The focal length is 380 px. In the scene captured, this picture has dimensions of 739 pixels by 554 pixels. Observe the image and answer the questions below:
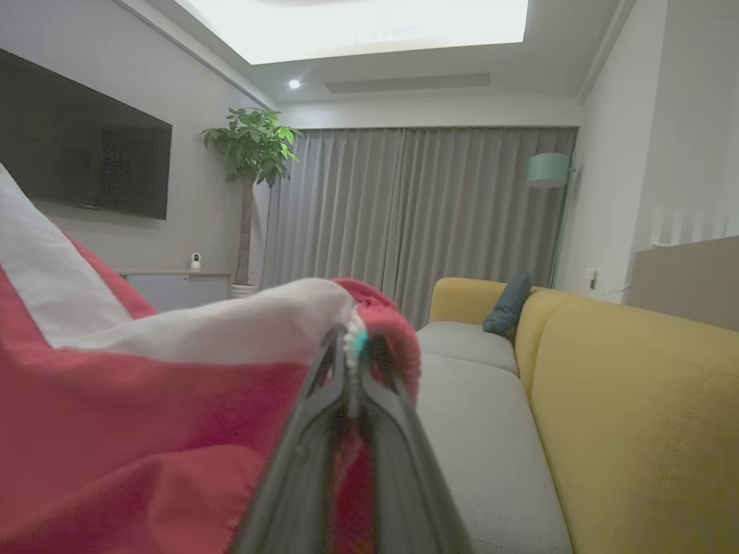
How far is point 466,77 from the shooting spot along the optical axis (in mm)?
3474

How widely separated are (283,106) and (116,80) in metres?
2.01

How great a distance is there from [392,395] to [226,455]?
73mm

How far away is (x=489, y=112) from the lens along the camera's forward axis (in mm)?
3670

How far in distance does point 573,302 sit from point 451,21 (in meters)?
2.18

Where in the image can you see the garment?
(86, 415)

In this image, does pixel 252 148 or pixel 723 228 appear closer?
pixel 723 228

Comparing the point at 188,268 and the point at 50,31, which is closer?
the point at 50,31

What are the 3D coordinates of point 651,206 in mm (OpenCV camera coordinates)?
(1138, -282, 1592)

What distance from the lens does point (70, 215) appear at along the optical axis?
7.466 ft

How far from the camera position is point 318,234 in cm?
421.0

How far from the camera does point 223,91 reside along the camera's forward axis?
345.6cm

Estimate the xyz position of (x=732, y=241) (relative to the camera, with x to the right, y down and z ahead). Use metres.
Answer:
(0.850, -0.082, 0.910)

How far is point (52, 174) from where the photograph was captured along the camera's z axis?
2094 millimetres

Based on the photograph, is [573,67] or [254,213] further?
[254,213]

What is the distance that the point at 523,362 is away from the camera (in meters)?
1.69

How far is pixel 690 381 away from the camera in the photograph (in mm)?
464

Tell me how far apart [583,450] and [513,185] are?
10.876 feet
